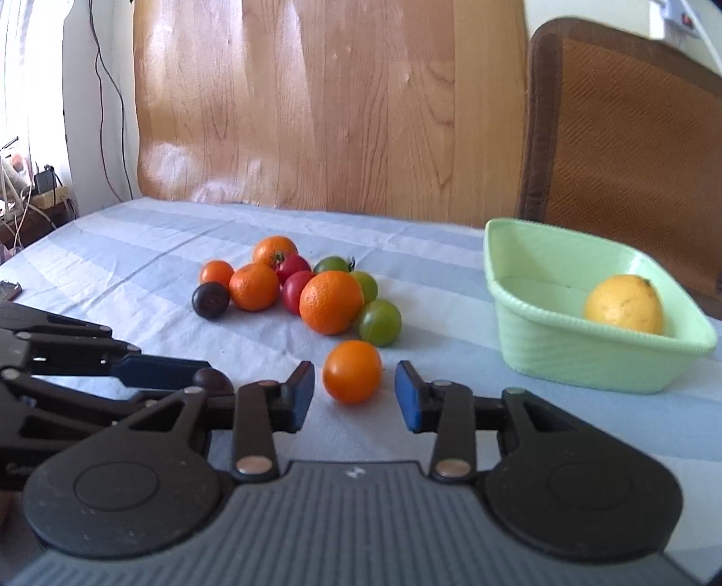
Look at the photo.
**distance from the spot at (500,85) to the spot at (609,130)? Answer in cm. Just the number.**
14

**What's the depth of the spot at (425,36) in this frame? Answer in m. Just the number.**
0.33

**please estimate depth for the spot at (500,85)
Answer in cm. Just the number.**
32

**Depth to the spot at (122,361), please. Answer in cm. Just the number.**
13

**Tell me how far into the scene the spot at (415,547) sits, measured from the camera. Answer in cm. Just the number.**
4

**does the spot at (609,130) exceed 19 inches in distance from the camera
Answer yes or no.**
No.

